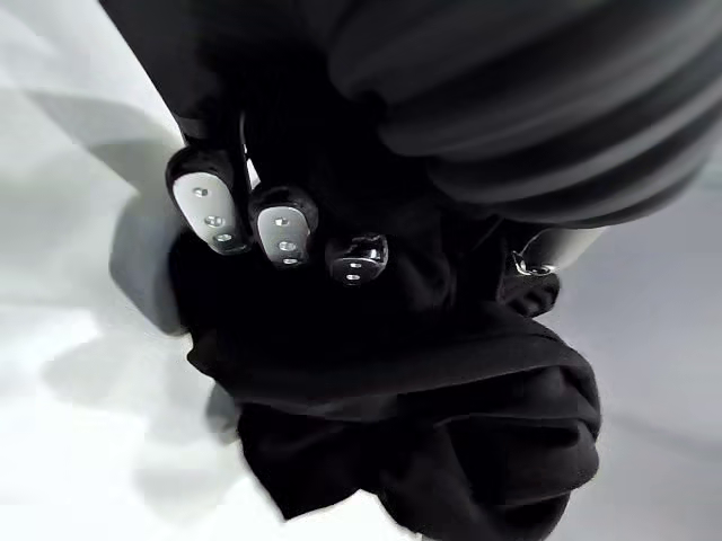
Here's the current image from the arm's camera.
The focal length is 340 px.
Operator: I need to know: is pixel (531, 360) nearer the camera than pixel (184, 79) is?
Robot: No
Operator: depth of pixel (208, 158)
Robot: The depth of pixel (208, 158) is 2.7 inches.
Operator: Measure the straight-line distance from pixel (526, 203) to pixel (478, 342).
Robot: The vector from pixel (526, 203) to pixel (478, 342) has a length of 1.5 inches.
